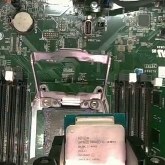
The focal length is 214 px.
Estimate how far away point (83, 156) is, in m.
0.153
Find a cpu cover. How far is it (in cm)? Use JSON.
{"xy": [79, 55], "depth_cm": 21.3}
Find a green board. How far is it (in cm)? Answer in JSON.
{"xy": [154, 39], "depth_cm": 21.9}
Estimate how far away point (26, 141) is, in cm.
20.8
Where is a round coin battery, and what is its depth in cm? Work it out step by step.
Location: (23, 23)
Edges: (15, 14), (31, 30)
Size in the image = √((31 − 15)² + (30 − 14)²) = 23 px
Real size ≈ 2.3 cm
Depth = focal length × real size / size in the image = 214 × 2.3 / 23 = 21.4 cm
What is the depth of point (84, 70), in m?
0.215
